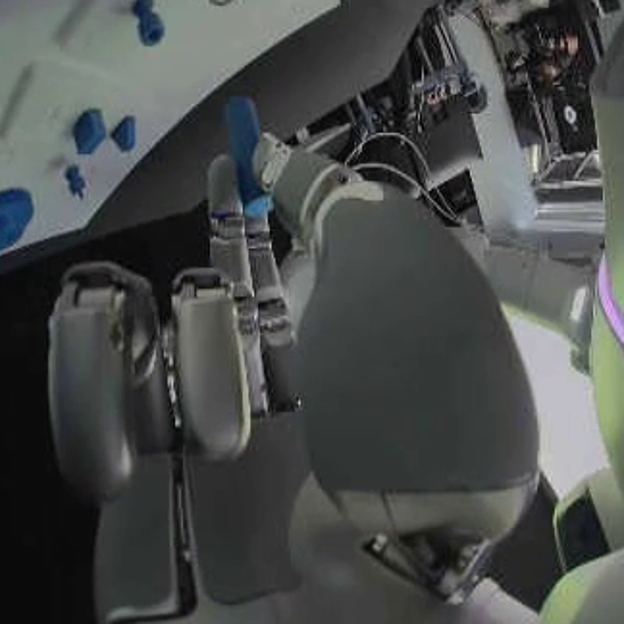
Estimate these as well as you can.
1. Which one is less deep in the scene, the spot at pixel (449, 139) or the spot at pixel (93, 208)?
the spot at pixel (93, 208)
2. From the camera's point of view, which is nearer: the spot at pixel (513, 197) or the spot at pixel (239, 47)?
The spot at pixel (239, 47) sits closer.
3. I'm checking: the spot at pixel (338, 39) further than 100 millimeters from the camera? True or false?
true
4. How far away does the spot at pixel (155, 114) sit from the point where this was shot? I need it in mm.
It's 174 millimeters away.
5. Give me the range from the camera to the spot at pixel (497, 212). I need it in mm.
Roughly 2569 millimeters.
